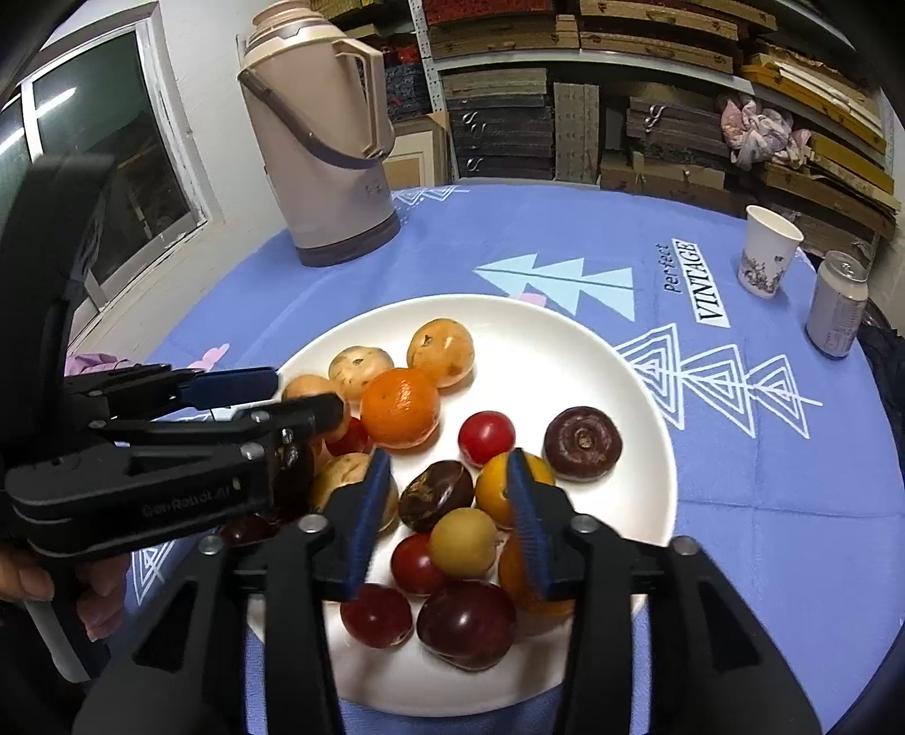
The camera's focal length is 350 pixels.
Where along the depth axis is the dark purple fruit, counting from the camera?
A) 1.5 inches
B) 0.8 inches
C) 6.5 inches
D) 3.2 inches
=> C
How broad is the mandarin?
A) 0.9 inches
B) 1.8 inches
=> B
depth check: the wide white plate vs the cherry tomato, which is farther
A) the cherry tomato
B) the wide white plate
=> B
